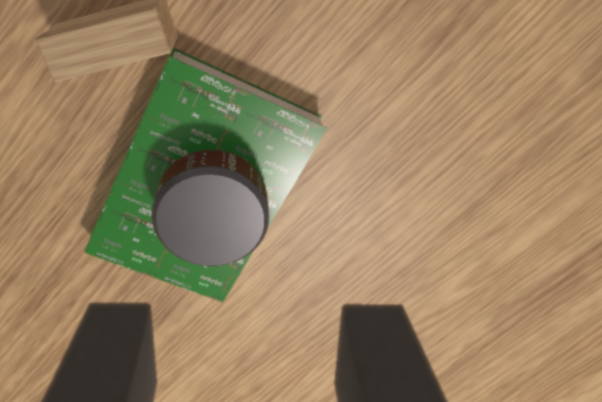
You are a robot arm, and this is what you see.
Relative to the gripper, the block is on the left.
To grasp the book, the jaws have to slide left.
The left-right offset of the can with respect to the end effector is 2.8 cm to the left.
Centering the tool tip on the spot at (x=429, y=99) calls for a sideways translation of 13.8 cm to the right.
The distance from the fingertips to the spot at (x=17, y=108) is 36.3 cm.
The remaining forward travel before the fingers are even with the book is 28.9 cm.
